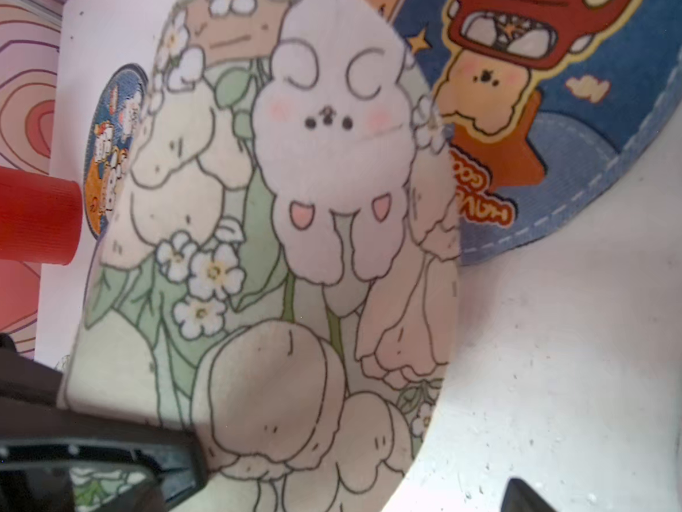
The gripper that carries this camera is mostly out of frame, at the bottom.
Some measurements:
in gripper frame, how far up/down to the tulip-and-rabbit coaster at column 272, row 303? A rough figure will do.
up 3 cm
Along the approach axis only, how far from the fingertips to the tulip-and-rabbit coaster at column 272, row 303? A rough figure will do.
4 cm
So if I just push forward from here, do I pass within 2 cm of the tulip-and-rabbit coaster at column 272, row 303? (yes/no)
no
